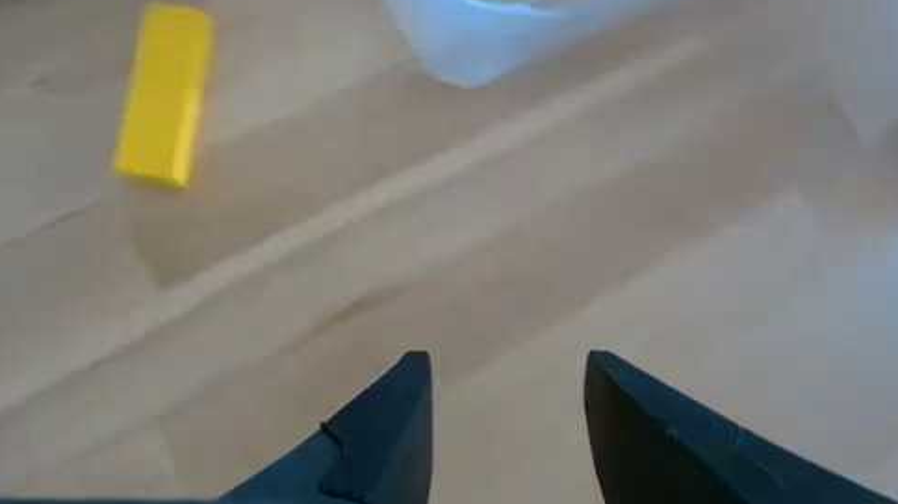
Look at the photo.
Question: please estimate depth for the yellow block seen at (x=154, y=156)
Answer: Roughly 241 mm

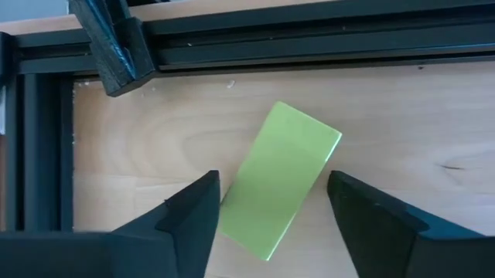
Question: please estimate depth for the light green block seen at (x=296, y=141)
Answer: Roughly 93 mm

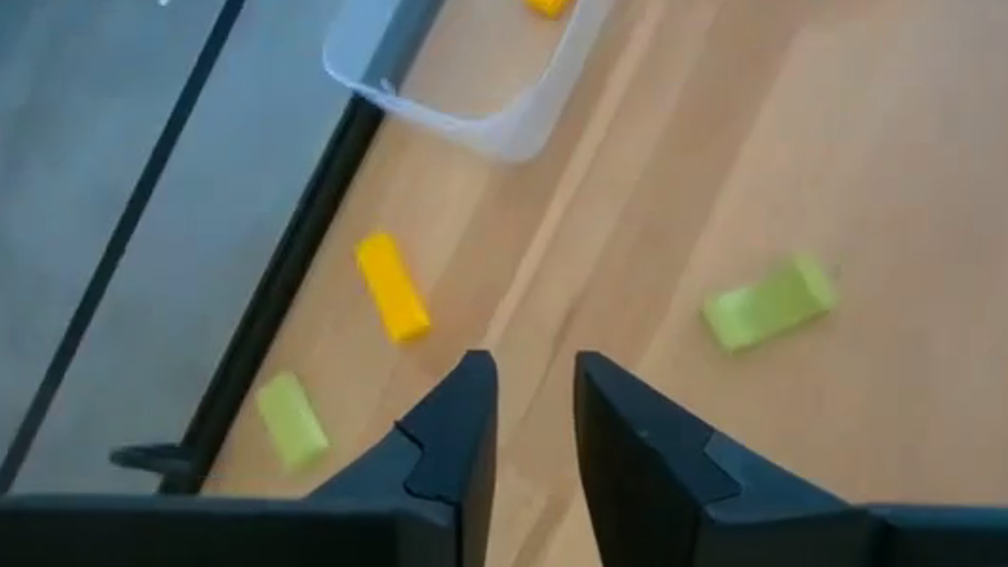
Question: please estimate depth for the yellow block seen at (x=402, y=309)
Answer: Roughly 399 mm

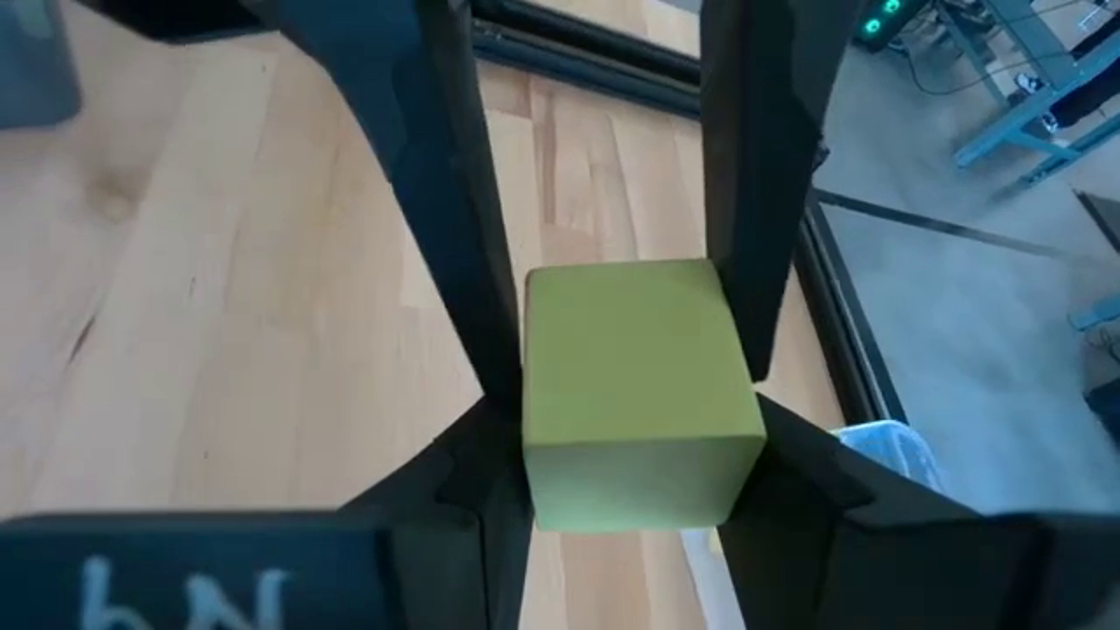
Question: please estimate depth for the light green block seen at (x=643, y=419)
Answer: Roughly 73 mm

